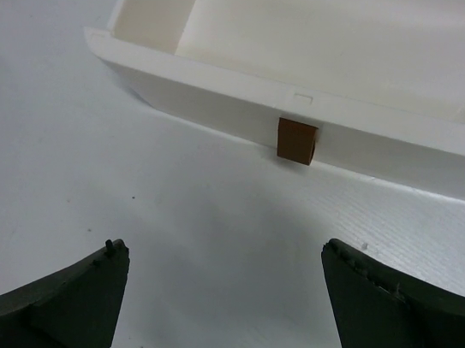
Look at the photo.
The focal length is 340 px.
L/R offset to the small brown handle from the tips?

0.04 m to the right

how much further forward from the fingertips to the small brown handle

0.06 m

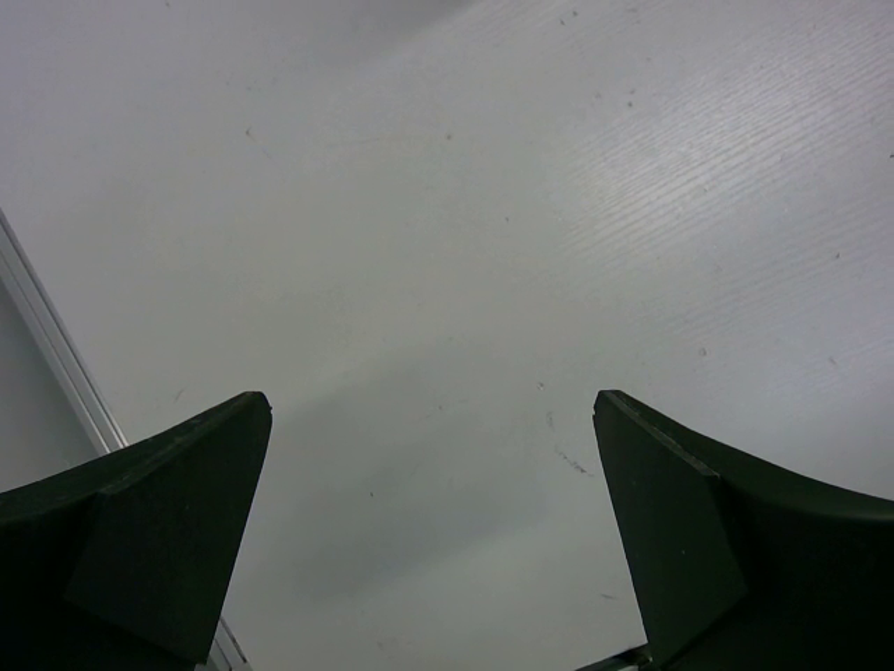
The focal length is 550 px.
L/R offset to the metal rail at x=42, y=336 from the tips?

0.27 m to the left

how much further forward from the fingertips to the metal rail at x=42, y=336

0.15 m

